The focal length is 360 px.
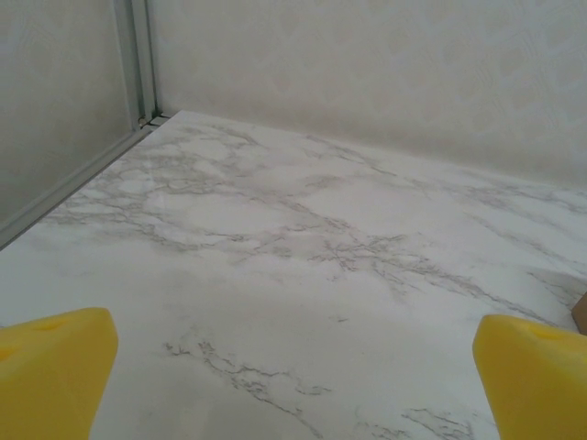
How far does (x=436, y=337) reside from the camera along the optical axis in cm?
23.8

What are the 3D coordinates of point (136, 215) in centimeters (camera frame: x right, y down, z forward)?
(-13.0, -0.2, 29.8)

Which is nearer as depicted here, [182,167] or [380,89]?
[182,167]

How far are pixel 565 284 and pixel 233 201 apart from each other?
0.293m

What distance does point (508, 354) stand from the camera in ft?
0.265

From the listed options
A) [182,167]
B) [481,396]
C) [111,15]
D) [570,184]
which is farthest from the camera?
[570,184]

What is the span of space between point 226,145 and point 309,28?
0.555 feet

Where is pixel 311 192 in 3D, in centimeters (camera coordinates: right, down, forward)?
(1.9, -2.5, 35.7)

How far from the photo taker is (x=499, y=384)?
3.33 inches

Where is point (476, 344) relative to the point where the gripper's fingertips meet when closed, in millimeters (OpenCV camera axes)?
(48, 4, 0)

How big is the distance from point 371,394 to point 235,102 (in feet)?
1.345

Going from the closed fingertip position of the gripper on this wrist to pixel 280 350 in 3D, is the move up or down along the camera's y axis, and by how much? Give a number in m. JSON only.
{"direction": "down", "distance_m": 0.050}

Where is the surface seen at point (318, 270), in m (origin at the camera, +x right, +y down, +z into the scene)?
(0.020, 0.040, 0.273)

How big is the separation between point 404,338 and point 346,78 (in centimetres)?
33.0

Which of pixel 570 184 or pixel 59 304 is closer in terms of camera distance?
pixel 59 304

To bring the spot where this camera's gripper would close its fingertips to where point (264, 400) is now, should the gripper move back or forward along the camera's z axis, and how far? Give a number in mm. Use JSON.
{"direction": "forward", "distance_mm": 97}

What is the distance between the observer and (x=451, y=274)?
28.8 centimetres

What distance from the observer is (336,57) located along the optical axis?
1.421 feet

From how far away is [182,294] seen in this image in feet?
0.789

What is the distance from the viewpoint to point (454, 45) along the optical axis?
0.400 metres

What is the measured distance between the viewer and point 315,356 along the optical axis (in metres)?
0.216

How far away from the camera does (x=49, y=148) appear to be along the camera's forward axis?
0.353 meters

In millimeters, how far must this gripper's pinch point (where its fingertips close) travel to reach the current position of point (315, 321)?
147

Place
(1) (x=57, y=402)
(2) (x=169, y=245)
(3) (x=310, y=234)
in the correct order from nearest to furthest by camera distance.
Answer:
(1) (x=57, y=402) < (2) (x=169, y=245) < (3) (x=310, y=234)

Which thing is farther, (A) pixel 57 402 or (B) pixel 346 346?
(B) pixel 346 346

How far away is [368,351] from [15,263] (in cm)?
24.3

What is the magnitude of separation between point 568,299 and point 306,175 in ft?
0.831
